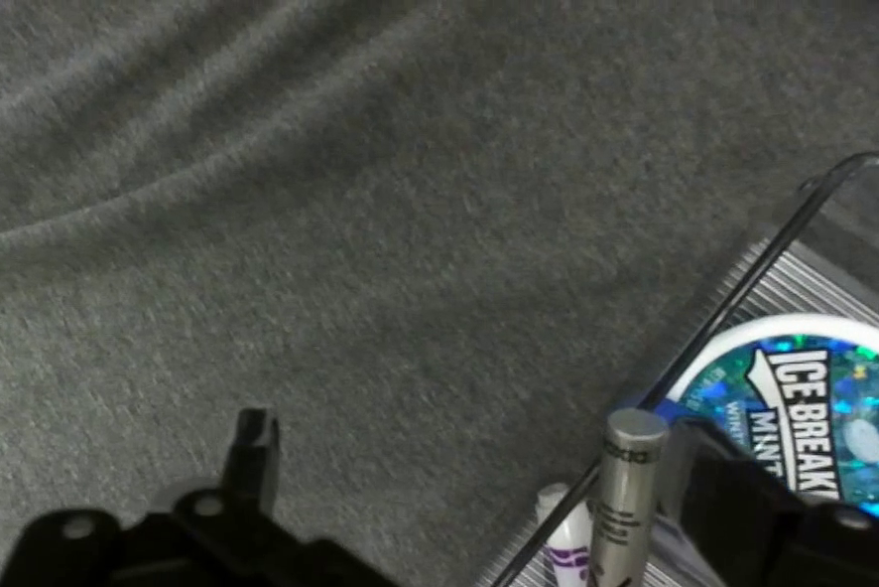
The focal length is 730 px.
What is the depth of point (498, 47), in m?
0.247
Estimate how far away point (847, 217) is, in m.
0.238
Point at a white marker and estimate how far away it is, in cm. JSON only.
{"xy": [565, 549], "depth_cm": 24.7}
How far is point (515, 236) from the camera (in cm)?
25.5
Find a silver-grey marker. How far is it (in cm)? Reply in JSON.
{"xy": [636, 435], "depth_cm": 18.4}
